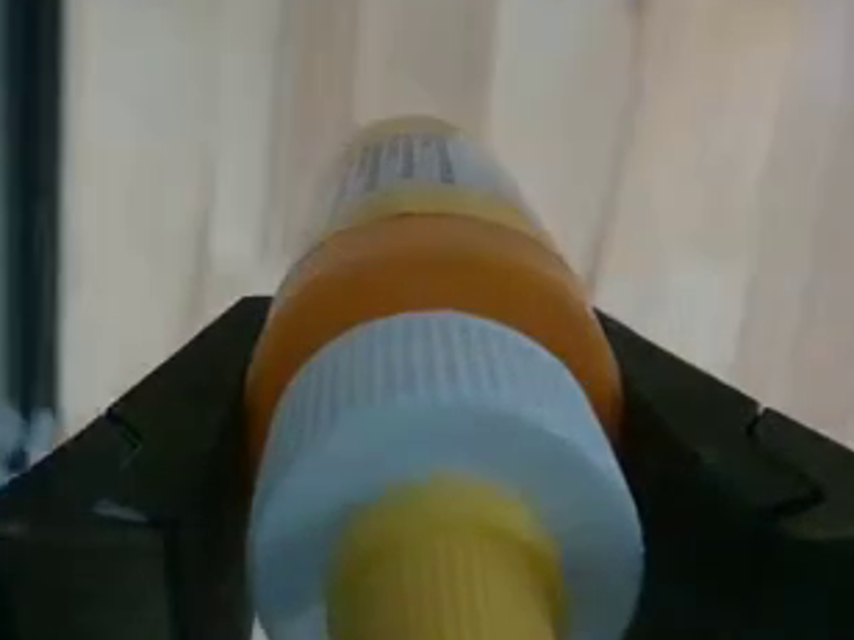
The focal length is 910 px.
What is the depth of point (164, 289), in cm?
31.1
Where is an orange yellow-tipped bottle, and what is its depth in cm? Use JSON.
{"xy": [442, 530], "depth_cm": 6.2}
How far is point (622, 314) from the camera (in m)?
0.298
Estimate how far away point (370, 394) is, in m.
0.066
